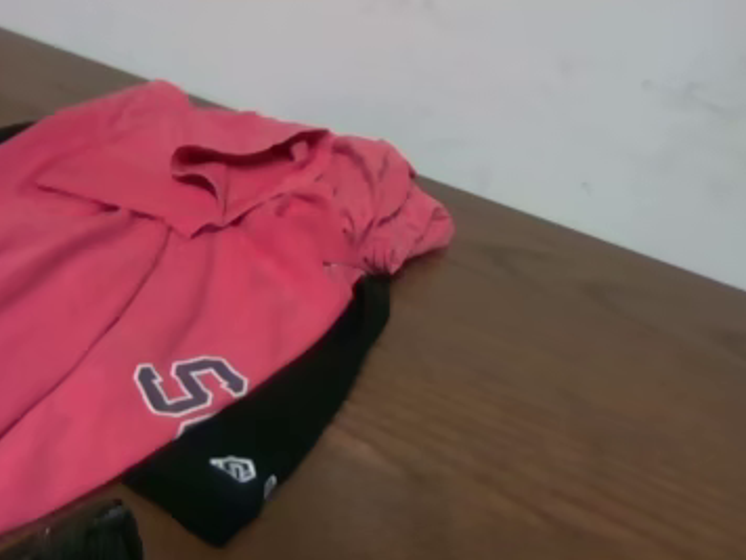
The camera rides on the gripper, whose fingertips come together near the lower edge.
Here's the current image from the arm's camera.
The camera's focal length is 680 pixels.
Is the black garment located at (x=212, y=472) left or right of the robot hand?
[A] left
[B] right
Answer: A
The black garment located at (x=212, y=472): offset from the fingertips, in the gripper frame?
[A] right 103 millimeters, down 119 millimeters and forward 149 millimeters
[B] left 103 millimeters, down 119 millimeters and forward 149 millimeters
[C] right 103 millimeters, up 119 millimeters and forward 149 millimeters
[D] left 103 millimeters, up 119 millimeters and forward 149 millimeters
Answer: B
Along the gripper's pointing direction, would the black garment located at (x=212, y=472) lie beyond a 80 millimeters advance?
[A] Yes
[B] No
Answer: A
